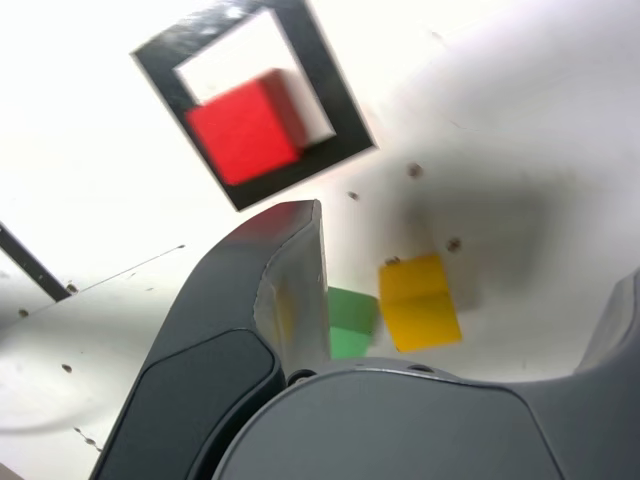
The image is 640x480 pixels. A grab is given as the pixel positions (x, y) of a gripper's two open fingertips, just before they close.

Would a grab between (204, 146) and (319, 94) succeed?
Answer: Yes

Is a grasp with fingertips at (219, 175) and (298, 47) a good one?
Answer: Yes

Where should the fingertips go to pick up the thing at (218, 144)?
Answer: [[197, 137], [323, 97]]

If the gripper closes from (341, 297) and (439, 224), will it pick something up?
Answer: No

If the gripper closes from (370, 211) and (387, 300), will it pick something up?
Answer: No

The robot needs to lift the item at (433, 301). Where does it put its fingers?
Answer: [[369, 304], [466, 282]]

